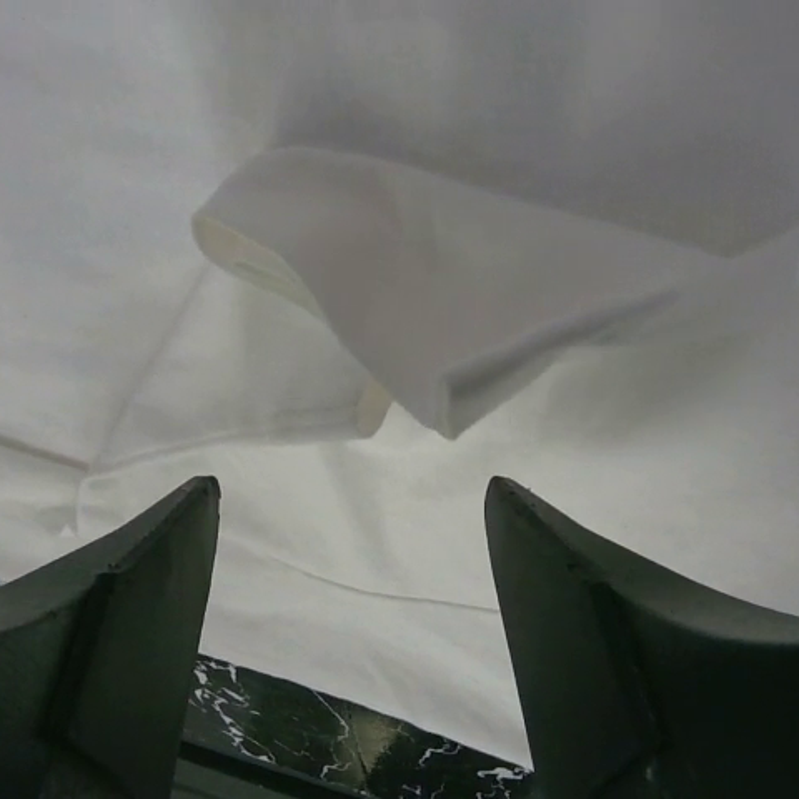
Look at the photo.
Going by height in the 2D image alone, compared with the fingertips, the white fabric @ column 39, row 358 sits higher.
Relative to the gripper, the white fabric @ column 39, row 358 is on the left.
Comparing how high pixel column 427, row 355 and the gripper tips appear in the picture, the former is higher.
